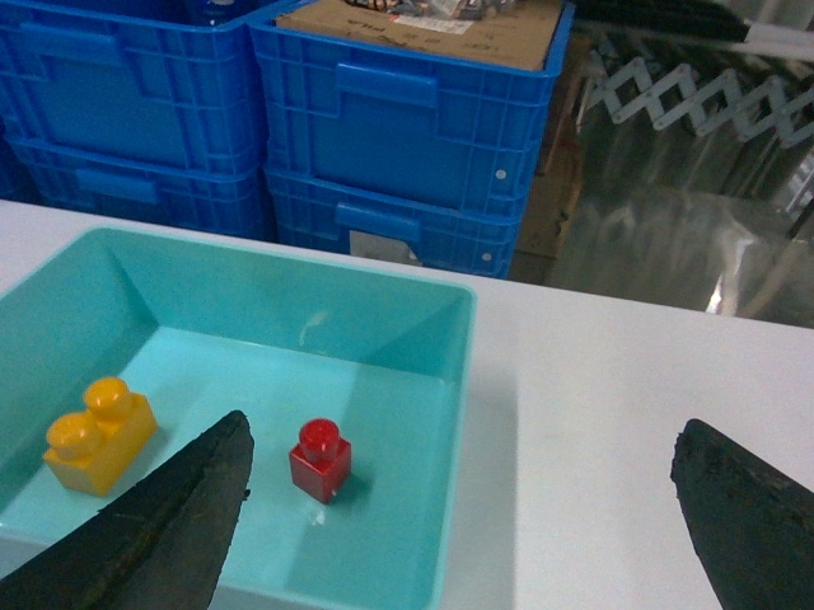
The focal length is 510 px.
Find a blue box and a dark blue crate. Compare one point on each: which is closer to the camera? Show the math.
Blue box: pixel (436, 130), depth: about 53.2 cm
Dark blue crate: pixel (318, 212), depth: about 63.9 cm
Comparison: 53.2 < 63.9
Answer: blue box
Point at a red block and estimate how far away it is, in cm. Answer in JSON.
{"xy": [321, 456], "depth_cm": 32.6}
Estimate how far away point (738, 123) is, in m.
1.32
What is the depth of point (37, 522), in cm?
32.6
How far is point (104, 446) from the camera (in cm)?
32.8
